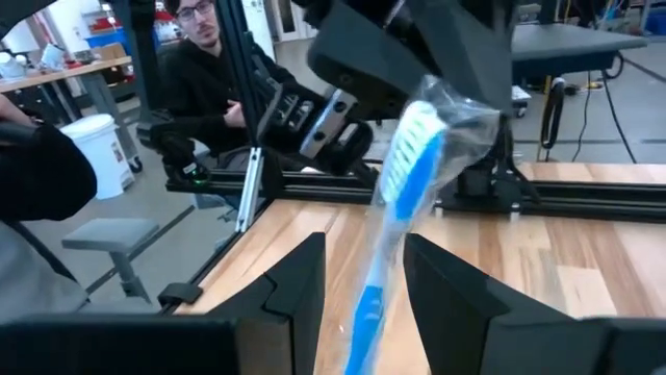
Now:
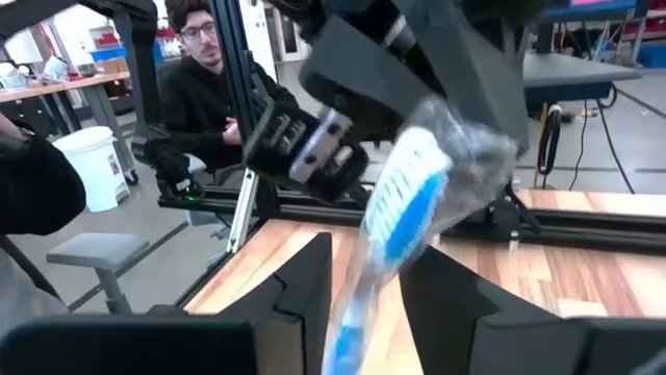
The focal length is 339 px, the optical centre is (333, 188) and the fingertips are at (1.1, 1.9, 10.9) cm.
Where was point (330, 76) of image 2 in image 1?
[335, 57]
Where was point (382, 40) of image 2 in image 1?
[382, 22]
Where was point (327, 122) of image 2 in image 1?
[333, 100]
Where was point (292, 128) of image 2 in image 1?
[301, 107]
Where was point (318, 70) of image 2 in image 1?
[325, 52]
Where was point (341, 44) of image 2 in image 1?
[346, 27]
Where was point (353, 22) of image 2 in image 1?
[355, 6]
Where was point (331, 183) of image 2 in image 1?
[342, 160]
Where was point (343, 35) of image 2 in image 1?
[347, 19]
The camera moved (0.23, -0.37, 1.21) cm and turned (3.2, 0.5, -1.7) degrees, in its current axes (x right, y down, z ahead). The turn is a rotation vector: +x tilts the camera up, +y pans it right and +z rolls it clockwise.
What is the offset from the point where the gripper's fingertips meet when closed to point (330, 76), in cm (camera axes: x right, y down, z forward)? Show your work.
Match in image 1: (335, 57)
Lens distortion: small
With the camera's turn undone = (335, 57) rotated by (-3.2, -0.5, 1.7) degrees = (336, 78)
Parallax in x = 336 − 330 = 6 px, too small to triangulate
Depth ≈ 11.9 cm
Right of the camera = (x − centre x) × depth ÷ focal length = (330 − 333) × 11.9 ÷ 339 = -0.1 cm
Down from the camera = (y − centre y) × depth ÷ focal length = (76 − 188) × 11.9 ÷ 339 = -3.9 cm
Offset = (right, down, depth) − fingertips = (-0.1, -3.9, 11.9) − (1.1, 1.9, 10.9) = (-1.2, -5.8, 1.0) cm
Would the fingertips close on that exact spot? no
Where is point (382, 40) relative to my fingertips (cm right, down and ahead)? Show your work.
Match in image 1: (382, 22)
Lens distortion: small
With the camera's turn undone = (382, 22) rotated by (-3.2, -0.5, 1.7) degrees = (382, 46)
Parallax in y = 46 − 40 = 6 px, too small to triangulate
Depth ≈ 12.9 cm
Right of the camera = (x − centre x) × depth ÷ focal length = (382 − 333) × 12.9 ÷ 339 = 1.9 cm
Down from the camera = (y − centre y) × depth ÷ focal length = (40 − 188) × 12.9 ÷ 339 = -5.6 cm
Offset = (right, down, depth) − fingertips = (1.9, -5.6, 12.9) − (1.1, 1.9, 10.9) = (0.8, -7.5, 2.0) cm
Would the fingertips close on that exact spot? no
